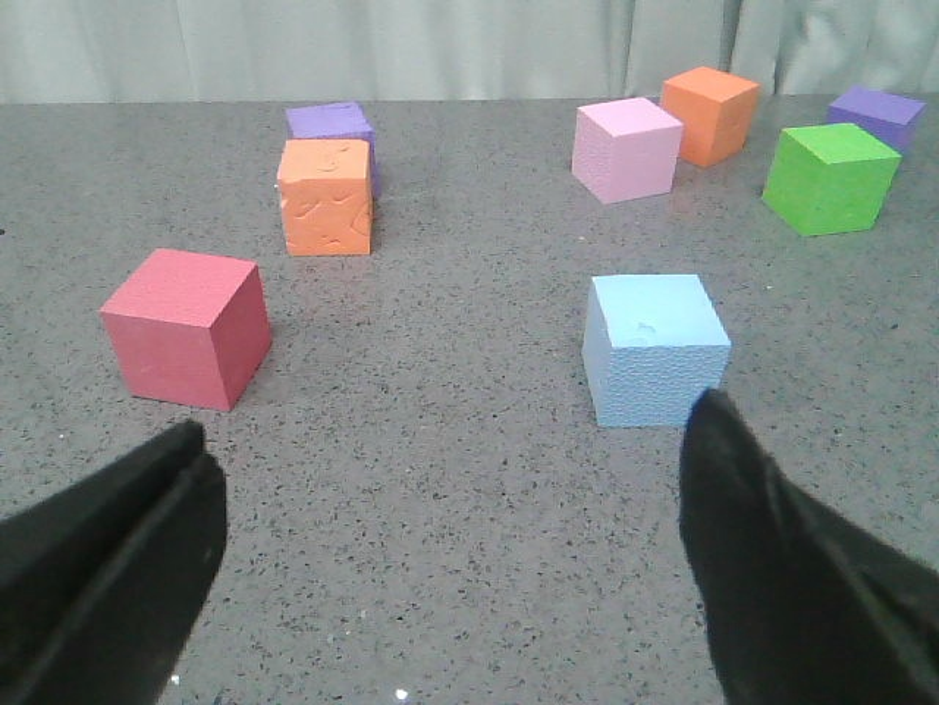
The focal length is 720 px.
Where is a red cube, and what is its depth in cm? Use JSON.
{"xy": [187, 326], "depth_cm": 36.3}
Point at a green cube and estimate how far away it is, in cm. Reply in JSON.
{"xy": [832, 172], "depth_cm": 51.6}
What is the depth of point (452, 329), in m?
0.457
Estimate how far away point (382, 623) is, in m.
0.304
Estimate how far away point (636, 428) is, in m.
0.393
